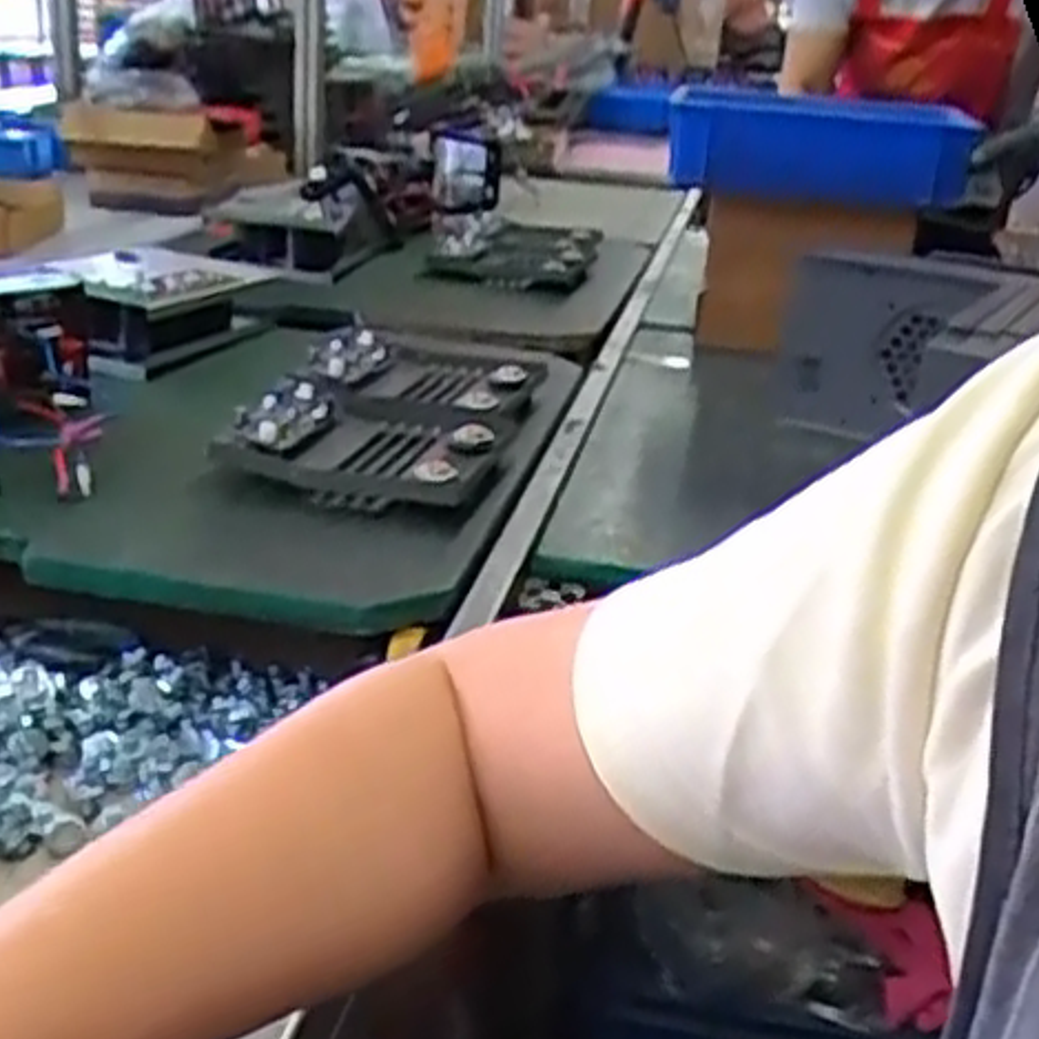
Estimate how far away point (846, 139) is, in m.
1.297
